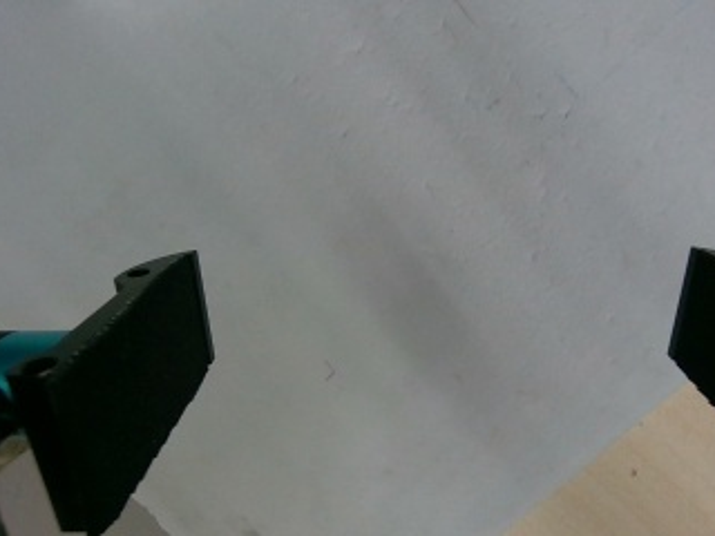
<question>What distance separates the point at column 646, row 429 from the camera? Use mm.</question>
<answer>211 mm</answer>
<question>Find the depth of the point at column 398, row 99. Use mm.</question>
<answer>192 mm</answer>
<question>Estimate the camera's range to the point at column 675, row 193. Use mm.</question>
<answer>188 mm</answer>
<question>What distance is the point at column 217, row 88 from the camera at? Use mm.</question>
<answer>195 mm</answer>
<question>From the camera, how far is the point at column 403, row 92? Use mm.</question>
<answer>191 mm</answer>
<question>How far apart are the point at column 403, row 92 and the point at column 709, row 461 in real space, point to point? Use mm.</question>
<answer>215 mm</answer>
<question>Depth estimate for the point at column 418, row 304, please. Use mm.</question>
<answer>197 mm</answer>
